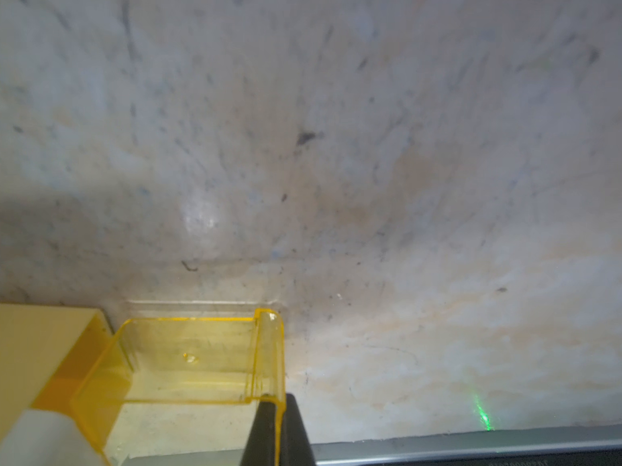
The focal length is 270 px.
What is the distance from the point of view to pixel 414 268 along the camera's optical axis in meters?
0.086

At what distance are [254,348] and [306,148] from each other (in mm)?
65

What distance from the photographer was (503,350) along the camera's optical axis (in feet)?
0.377

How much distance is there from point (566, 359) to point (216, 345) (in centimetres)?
13.9

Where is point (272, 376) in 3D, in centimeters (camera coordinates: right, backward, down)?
(-1.3, -8.5, 4.3)

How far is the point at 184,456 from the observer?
0.516ft

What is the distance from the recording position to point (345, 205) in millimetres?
72

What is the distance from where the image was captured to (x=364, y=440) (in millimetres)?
158

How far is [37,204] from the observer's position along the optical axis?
6.3 cm

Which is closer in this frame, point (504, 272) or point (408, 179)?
point (408, 179)

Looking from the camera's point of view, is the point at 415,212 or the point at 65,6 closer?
the point at 65,6

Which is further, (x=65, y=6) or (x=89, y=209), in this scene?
(x=89, y=209)

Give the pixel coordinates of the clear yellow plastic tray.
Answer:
[191, 361]

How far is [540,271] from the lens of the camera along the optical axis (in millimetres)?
91

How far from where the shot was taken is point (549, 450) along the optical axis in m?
0.173

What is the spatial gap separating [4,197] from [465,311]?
141 millimetres

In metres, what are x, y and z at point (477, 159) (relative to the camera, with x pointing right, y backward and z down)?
(0.038, -0.068, -0.016)

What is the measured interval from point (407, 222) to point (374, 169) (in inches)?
0.73
